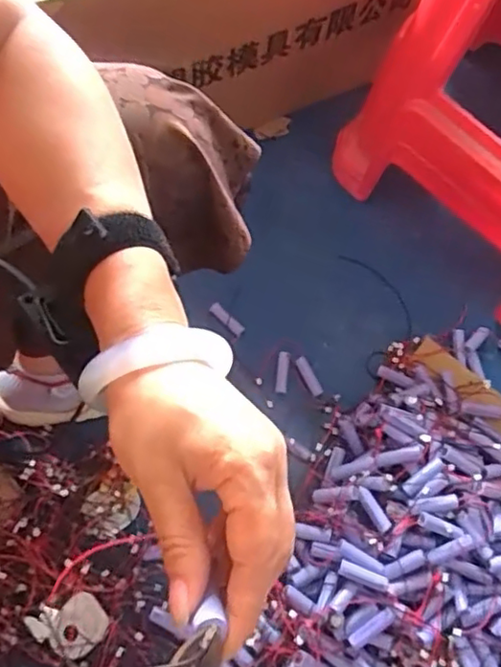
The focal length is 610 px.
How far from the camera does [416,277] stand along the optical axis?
78.5 cm

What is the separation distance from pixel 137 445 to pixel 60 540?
448 millimetres

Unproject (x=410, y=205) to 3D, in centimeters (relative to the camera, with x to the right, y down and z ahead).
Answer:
(22.2, -18.0, 82.5)

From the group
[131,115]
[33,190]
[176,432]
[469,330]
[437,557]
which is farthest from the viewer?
[469,330]

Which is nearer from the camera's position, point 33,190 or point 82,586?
point 33,190

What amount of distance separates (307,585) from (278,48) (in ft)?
1.96

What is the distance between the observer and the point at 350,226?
81.4 cm

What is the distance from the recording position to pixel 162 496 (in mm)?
262

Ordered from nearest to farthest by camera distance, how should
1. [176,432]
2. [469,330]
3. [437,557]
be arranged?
[176,432] < [437,557] < [469,330]

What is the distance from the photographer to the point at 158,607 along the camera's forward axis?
65.4 centimetres

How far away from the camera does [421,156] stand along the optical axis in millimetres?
657

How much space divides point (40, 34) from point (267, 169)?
518 millimetres

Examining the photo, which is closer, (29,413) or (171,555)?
(171,555)

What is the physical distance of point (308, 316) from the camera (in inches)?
30.10

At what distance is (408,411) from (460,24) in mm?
397

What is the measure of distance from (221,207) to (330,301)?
15.20 inches

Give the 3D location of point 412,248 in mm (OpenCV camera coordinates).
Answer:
(217, -116, 802)

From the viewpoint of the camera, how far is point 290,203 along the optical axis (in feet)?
2.68

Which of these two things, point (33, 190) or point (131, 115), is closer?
point (33, 190)

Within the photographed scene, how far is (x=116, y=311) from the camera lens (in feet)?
0.94

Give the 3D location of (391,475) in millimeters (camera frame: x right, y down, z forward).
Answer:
(150, 147, 657)

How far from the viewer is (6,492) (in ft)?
2.19

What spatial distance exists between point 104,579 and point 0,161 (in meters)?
0.47
